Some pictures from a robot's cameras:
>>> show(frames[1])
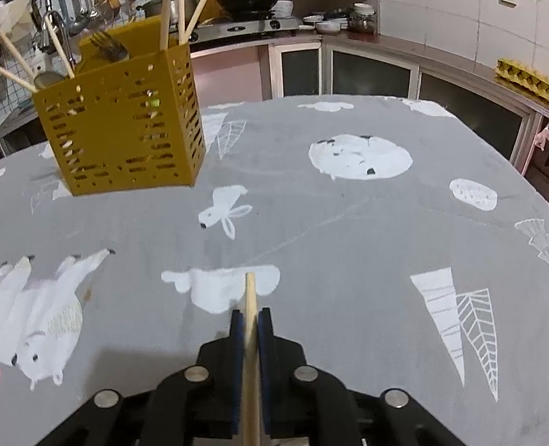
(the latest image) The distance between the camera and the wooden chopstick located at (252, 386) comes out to 108 mm.
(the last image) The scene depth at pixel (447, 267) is 184 mm.
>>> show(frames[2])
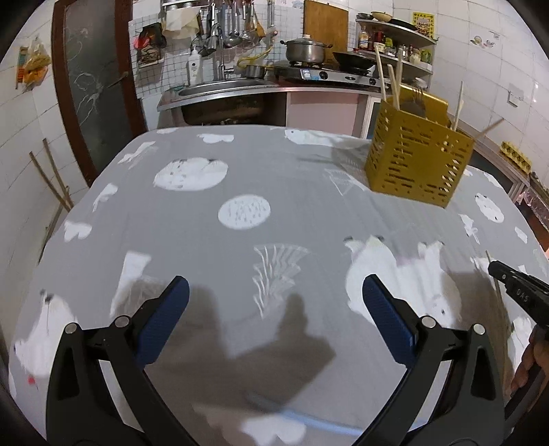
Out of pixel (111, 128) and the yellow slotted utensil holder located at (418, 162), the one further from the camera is pixel (111, 128).
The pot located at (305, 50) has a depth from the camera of 934 mm.
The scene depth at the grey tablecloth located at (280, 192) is 278 mm.
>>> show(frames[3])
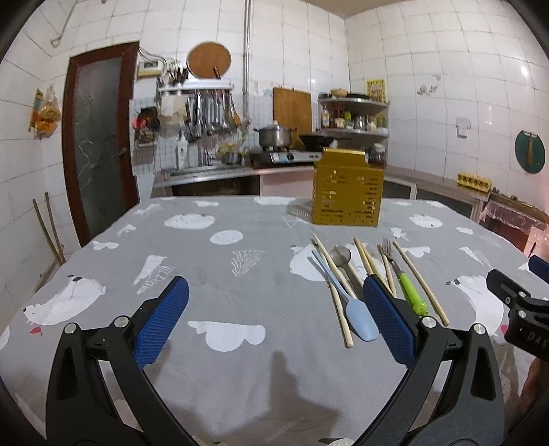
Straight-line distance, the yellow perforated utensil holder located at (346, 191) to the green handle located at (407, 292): 256 mm.
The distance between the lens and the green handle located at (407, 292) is 224 mm.
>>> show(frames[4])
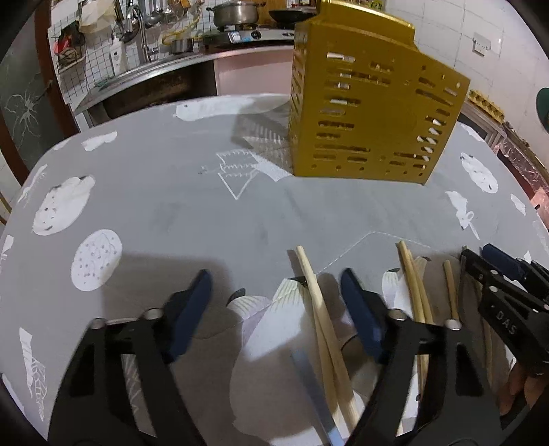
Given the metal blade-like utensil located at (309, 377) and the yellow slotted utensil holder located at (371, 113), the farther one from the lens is the yellow slotted utensil holder.
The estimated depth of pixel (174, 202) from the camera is 161 mm.
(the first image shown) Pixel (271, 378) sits 76 mm from the camera.
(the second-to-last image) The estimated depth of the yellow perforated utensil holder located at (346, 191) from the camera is 427 mm.
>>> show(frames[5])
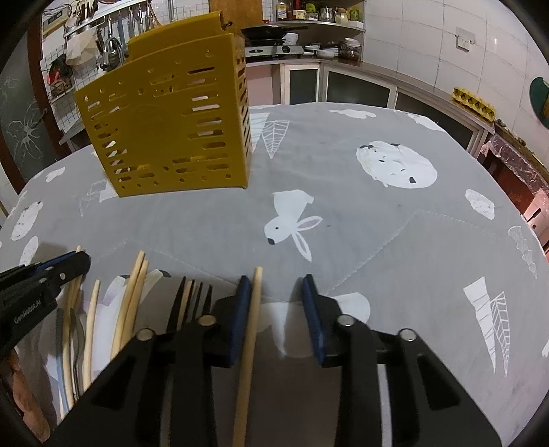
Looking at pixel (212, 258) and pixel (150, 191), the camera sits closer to pixel (212, 258).
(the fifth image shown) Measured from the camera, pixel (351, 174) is 191 mm away.
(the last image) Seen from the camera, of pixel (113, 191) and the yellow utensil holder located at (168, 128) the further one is pixel (113, 191).
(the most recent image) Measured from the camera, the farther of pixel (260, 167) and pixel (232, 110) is pixel (260, 167).
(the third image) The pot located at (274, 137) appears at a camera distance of 1424 mm.
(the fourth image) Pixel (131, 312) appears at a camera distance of 105 mm.
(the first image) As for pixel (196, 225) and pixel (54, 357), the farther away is pixel (196, 225).
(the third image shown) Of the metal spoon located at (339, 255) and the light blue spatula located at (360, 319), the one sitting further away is the metal spoon.
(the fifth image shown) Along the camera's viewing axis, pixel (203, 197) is 178 mm out.
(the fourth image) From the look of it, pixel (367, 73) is 109 mm from the camera.
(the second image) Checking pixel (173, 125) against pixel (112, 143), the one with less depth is pixel (173, 125).
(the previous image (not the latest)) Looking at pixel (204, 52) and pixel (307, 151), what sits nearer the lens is pixel (307, 151).
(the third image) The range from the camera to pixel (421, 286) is 236 mm.
